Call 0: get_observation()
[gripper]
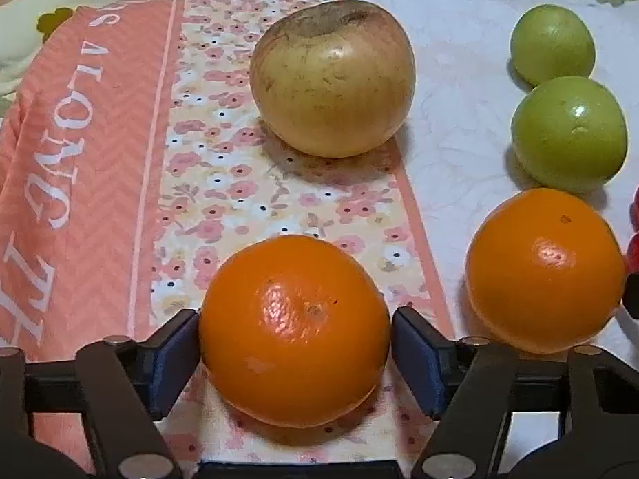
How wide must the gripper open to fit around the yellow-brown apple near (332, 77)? 67 mm
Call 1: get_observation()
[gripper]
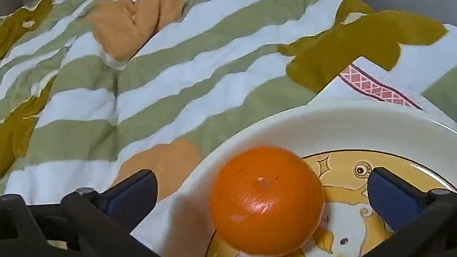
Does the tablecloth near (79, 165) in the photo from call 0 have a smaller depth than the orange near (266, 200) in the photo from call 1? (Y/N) N
